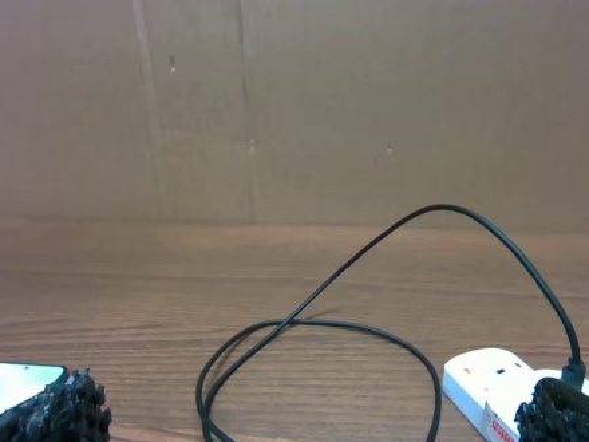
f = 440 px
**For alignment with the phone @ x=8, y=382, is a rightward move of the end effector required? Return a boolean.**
False

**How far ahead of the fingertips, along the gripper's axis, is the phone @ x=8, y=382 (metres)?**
0.196

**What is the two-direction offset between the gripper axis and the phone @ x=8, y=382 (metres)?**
0.255 left; 0.179 down

